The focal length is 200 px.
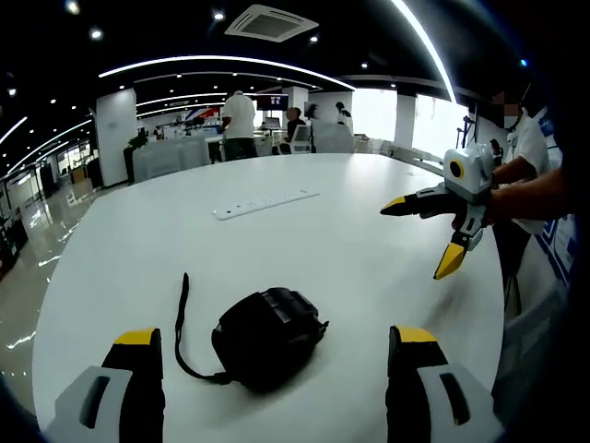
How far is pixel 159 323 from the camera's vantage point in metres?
0.184

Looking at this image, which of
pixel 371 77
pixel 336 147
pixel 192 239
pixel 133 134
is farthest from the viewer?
pixel 371 77

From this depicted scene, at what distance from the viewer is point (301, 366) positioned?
0.160 metres

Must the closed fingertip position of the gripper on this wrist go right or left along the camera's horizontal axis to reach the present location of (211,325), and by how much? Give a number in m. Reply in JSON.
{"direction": "left", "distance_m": 0.087}

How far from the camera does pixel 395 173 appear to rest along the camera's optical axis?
939 millimetres

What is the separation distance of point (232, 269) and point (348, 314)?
171mm

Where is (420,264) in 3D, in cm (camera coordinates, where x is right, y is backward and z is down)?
(25.0, -29.4, 5.6)

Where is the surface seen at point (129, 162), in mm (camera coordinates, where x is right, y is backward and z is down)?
(-3695, -3332, -1689)

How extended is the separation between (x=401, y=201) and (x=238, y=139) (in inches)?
122.54

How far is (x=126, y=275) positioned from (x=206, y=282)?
0.153 meters

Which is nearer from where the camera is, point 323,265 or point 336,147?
point 323,265

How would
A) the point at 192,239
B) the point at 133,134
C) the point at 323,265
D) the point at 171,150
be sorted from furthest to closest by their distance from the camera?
the point at 133,134, the point at 171,150, the point at 192,239, the point at 323,265

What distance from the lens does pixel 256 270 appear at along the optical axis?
278 millimetres

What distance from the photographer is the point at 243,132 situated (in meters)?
2.794

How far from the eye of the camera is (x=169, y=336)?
172 mm

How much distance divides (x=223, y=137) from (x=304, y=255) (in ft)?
10.496

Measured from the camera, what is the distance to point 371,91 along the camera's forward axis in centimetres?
464.8

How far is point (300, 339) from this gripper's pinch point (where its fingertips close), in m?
0.029

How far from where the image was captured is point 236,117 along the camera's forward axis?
104.16 inches

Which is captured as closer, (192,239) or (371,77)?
(192,239)

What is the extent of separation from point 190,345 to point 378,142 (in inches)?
242.48

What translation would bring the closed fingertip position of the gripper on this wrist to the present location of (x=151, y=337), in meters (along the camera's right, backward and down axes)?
(-0.072, 0.042, -0.005)

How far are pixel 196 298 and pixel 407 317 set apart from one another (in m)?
0.278

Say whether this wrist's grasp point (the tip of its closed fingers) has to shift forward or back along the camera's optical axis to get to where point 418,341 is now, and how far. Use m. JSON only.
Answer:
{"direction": "back", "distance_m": 0.044}

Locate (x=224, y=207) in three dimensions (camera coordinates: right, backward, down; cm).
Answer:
(-14.7, -45.7, -6.5)

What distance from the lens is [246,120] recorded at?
8.886 ft
